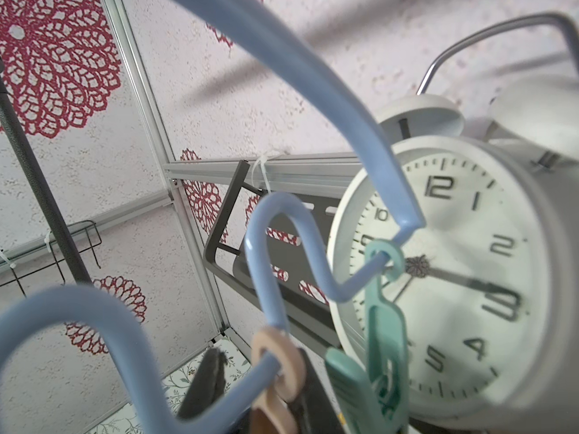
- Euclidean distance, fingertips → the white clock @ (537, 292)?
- 8.1 cm
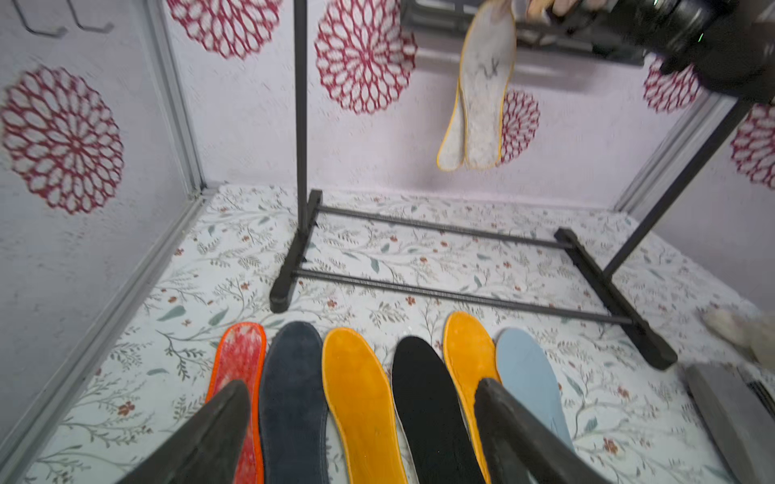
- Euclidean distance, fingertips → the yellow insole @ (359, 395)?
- 24.4 cm
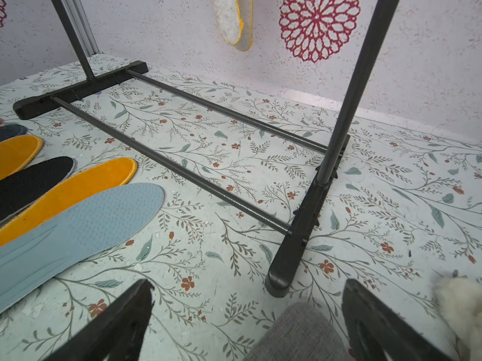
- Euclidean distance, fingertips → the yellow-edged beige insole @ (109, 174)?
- 32.2 cm
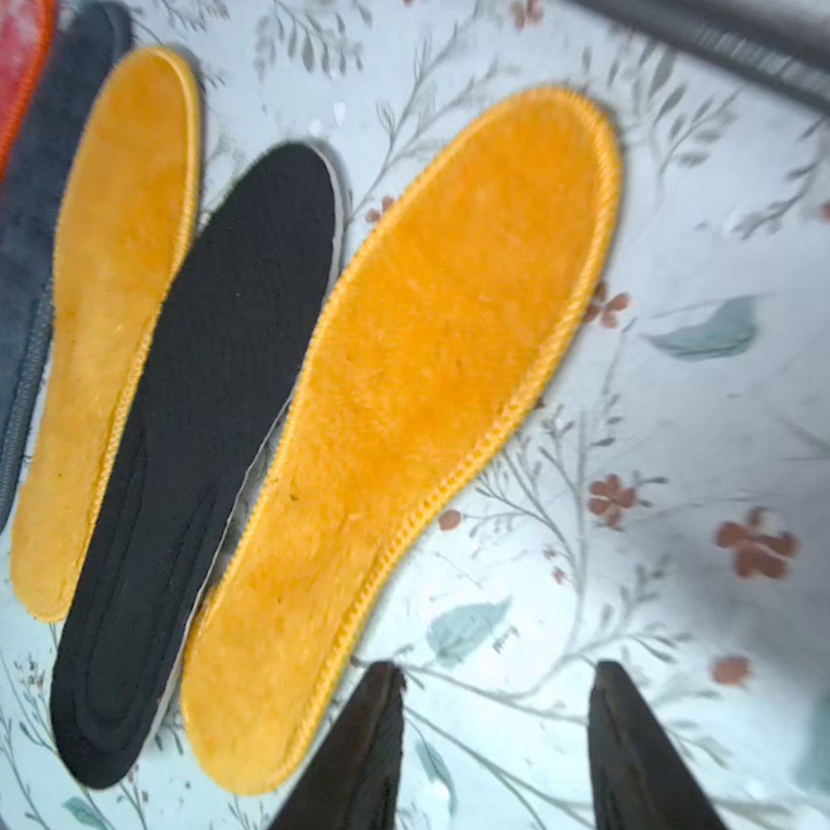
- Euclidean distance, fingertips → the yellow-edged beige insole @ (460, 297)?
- 10.5 cm
